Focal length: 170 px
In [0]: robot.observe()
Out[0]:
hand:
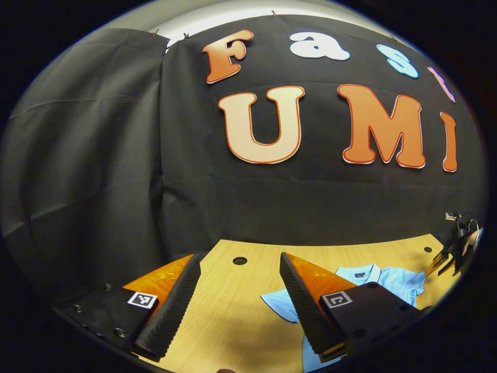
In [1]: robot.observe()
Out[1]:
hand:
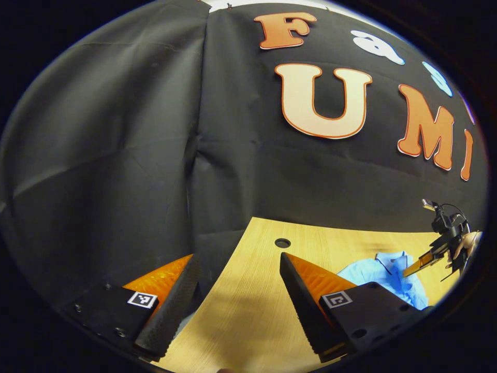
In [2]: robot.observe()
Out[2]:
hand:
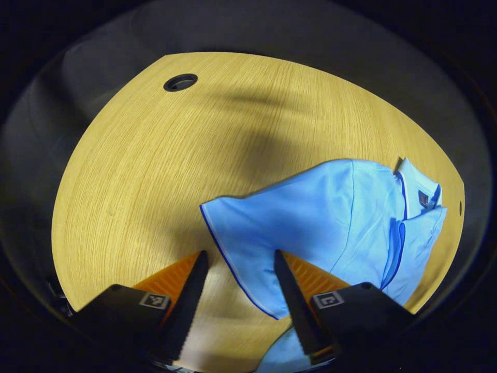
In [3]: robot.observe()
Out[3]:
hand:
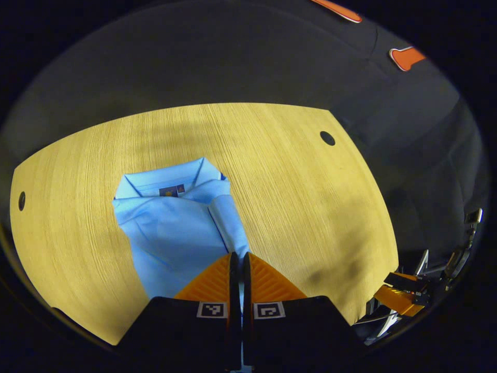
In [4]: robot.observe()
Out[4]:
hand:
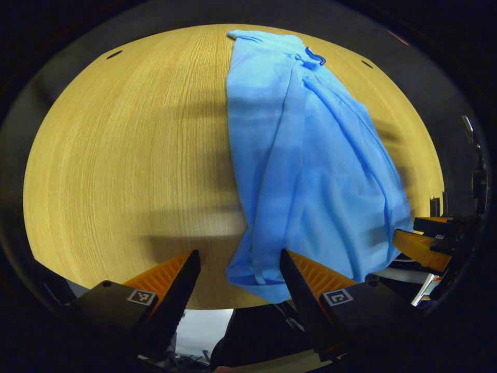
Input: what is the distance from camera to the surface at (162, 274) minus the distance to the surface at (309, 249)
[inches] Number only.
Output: -2.6
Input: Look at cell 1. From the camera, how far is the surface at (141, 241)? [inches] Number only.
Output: 15.7
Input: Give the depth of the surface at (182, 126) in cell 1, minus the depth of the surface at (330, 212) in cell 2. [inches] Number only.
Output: 11.5
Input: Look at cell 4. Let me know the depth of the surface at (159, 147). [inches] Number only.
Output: 6.1
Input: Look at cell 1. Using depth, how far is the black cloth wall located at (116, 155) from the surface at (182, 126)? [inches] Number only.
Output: 8.6
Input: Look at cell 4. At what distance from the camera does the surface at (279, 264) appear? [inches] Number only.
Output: 5.6
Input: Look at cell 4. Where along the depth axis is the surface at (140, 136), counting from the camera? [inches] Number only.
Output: 6.1
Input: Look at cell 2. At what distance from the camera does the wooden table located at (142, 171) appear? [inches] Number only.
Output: 6.4
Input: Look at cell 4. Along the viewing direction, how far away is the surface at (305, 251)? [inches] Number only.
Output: 6.0
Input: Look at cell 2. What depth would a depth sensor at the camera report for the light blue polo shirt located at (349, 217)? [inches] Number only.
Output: 5.8
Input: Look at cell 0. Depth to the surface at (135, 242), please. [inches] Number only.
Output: 20.1
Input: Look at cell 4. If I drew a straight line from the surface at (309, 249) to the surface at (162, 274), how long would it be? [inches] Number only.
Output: 5.5
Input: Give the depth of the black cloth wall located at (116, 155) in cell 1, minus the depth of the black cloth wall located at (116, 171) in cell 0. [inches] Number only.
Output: -6.2
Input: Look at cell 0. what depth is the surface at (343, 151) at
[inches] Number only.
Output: 18.2
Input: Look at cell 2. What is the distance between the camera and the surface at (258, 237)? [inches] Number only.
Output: 5.7
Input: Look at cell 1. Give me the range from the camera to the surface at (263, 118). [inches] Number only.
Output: 20.3
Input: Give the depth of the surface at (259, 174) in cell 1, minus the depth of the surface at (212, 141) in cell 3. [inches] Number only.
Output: 11.6
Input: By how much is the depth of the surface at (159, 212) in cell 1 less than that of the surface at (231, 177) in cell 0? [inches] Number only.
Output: 7.8
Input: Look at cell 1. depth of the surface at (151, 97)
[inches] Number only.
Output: 13.4
